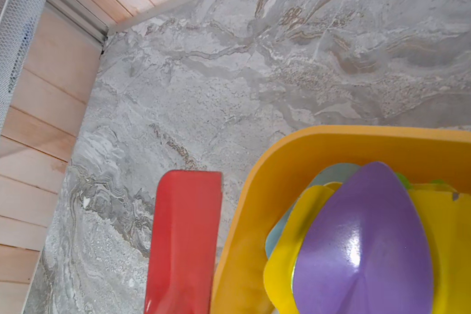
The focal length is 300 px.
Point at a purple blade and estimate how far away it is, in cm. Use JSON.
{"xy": [362, 286], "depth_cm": 16.9}
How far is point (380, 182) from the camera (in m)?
0.165
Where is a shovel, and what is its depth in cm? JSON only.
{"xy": [453, 215], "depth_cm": 14.4}
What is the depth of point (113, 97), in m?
0.523
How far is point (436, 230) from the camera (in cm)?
15.0
